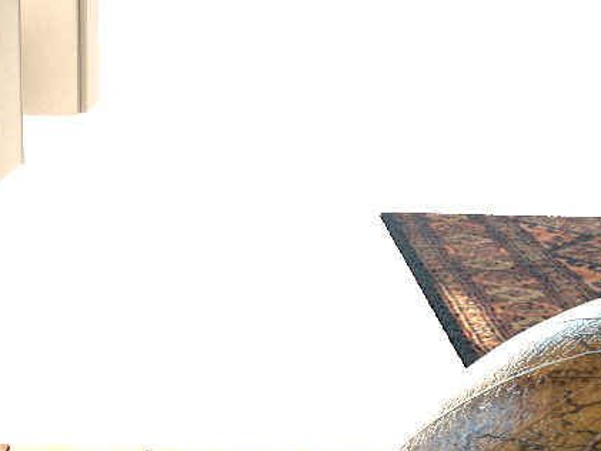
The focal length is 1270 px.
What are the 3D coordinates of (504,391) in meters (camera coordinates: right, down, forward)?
(0.19, 0.15, 1.18)

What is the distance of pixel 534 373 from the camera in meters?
1.18

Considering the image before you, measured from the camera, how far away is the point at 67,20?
1573 centimetres

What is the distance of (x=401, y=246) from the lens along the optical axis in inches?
328

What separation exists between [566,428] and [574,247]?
7.58 m

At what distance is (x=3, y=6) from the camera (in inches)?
421

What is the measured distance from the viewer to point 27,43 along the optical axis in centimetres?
1577

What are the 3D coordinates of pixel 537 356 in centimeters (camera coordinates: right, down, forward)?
(22, 12, 121)

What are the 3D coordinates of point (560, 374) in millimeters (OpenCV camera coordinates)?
(234, 135, 1149)

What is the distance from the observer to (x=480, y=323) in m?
6.44

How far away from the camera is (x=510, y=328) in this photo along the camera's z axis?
6.35 m

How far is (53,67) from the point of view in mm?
15837

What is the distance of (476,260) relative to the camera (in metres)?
7.97
